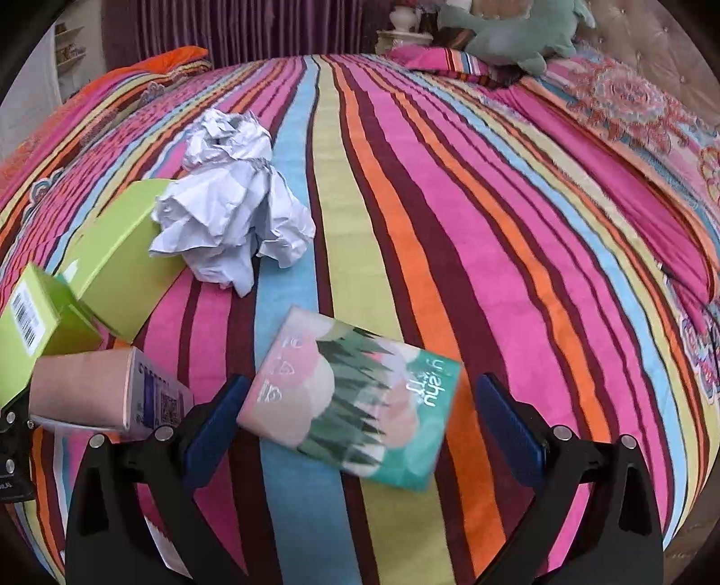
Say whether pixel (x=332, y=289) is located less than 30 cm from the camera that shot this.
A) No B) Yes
B)

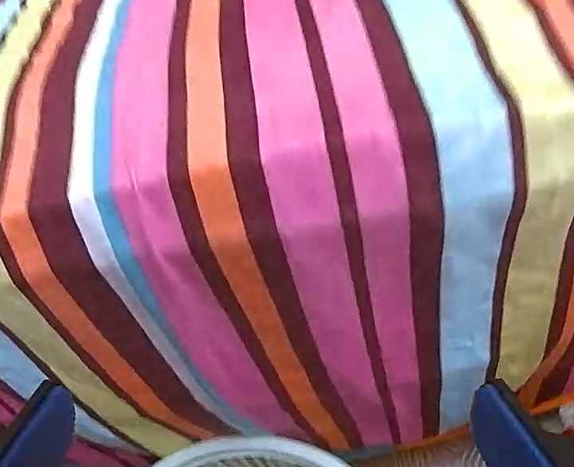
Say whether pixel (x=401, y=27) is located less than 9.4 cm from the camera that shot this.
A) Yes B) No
B)

